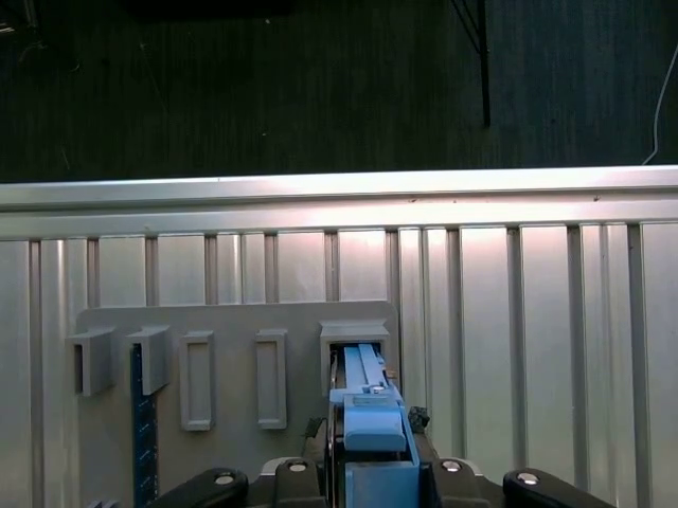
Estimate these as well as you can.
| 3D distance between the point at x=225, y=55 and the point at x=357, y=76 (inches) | 14 |
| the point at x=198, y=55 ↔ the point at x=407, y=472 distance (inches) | 47 |
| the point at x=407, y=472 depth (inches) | 4 |
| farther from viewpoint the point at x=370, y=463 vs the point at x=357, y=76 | point at x=357, y=76 |
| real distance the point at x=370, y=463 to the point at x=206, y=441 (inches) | 7 |
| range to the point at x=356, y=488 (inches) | 4 |
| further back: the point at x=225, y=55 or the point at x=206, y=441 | point at x=225, y=55 |
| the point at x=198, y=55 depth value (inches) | 42 |
